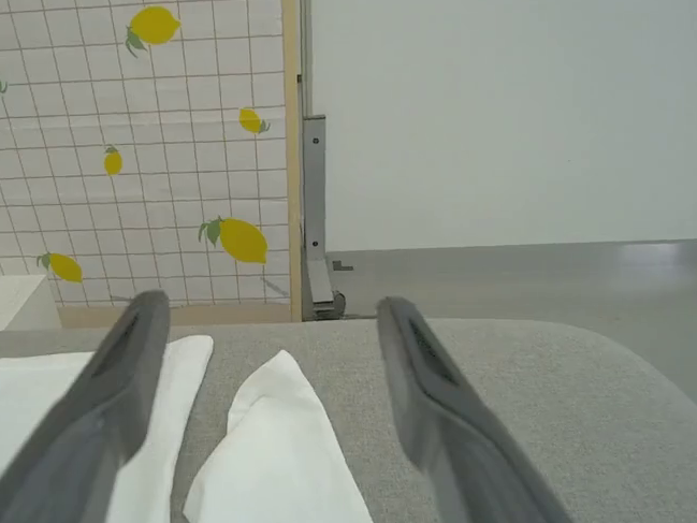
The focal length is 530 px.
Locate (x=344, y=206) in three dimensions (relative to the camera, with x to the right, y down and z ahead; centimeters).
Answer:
(-1.1, -11.1, 109.1)

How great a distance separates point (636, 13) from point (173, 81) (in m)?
0.786

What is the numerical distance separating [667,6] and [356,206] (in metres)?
0.621

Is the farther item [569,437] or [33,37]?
[33,37]

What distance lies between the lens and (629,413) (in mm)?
390

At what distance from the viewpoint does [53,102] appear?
76.3 centimetres

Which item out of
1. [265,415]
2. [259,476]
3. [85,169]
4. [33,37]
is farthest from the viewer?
[85,169]

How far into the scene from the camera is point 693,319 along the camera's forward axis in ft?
3.729

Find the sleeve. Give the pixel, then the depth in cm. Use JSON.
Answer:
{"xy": [280, 510], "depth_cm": 28.4}

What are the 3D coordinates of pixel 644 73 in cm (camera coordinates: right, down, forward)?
(51.9, -33.4, 103.0)

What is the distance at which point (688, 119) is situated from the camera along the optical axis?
1083mm

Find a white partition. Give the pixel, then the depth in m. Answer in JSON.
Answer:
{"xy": [589, 58], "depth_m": 1.005}

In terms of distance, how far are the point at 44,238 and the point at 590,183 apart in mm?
1043

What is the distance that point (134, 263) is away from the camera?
91.8cm

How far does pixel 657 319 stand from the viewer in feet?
3.719

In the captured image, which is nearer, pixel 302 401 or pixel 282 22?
pixel 302 401

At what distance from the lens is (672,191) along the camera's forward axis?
3.789 feet

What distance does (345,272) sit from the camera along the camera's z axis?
1.208 m

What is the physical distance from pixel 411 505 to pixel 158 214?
714 mm
